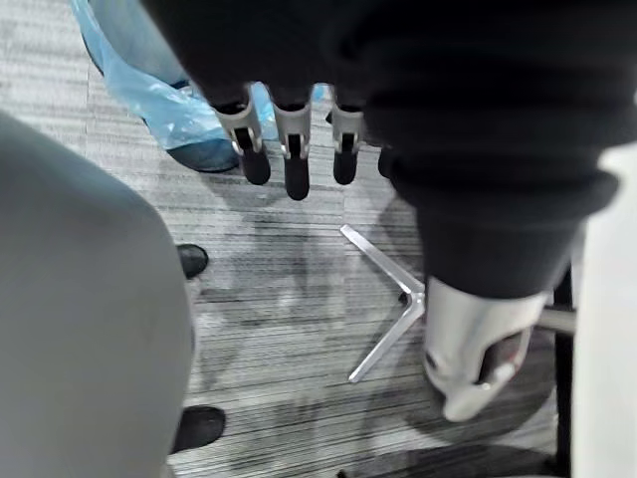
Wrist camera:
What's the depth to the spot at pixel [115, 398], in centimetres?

Depth: 10.3 centimetres.

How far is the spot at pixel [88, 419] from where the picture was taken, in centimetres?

9.3 centimetres, roughly.

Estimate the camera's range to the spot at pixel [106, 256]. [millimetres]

The depth is 109 millimetres.

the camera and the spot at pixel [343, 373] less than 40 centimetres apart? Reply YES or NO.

NO

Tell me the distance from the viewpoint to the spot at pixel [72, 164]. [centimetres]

11.9 centimetres.

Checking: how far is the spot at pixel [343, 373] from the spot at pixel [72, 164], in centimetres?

Around 60.8 centimetres, point to point.

